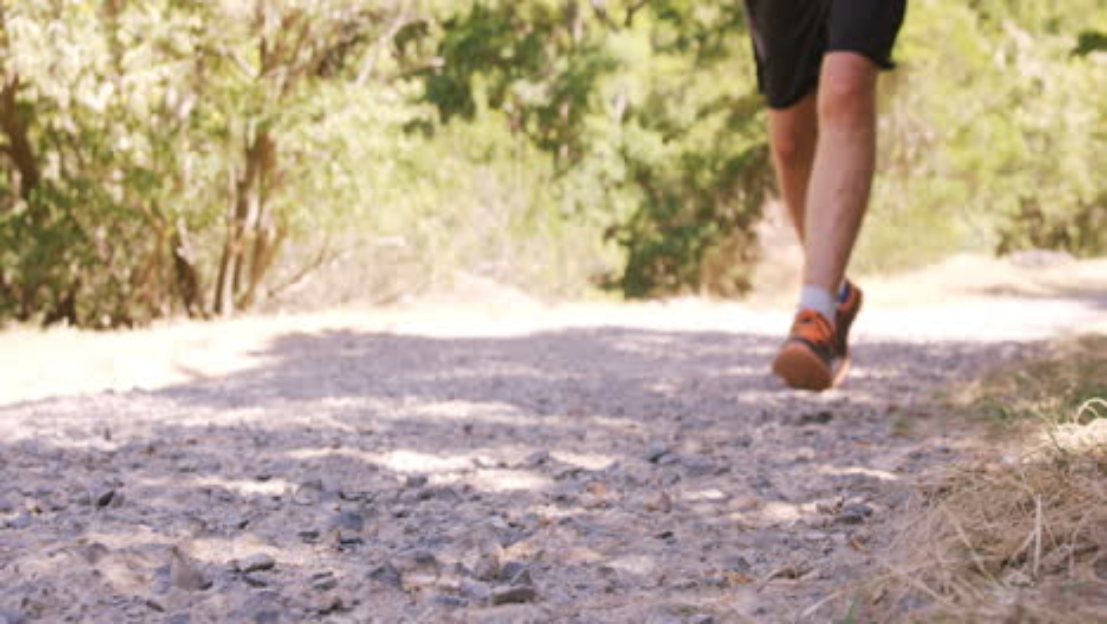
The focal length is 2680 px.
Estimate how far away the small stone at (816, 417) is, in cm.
511.8
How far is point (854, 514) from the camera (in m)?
4.317
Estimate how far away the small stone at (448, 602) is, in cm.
407.2
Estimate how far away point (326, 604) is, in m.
4.049
